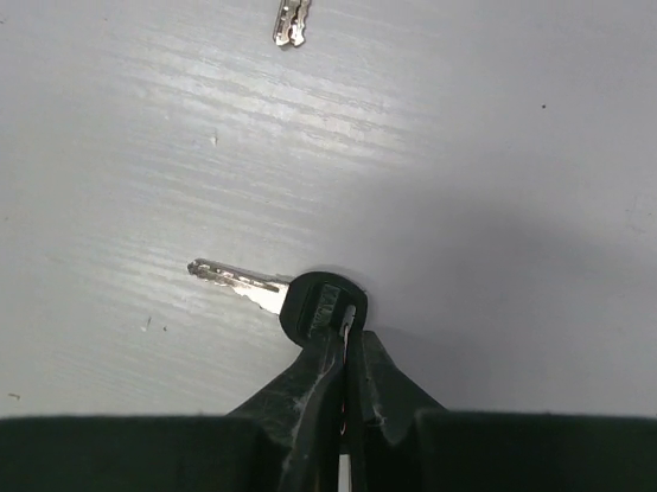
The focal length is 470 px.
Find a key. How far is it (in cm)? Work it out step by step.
Position in the image: (266, 291)
Edge pixels: (189, 264), (284, 298)
Apparent span = sqrt((284 - 189)**2 + (298 - 264)**2) = 101 px
Physical span ~ 3.5 cm
Depth = focal length * physical span / apparent span = 470 * 3.5 / 101 = 16.3 cm
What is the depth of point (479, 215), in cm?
15.6
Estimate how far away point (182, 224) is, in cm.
16.0
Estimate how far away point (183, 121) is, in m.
0.154
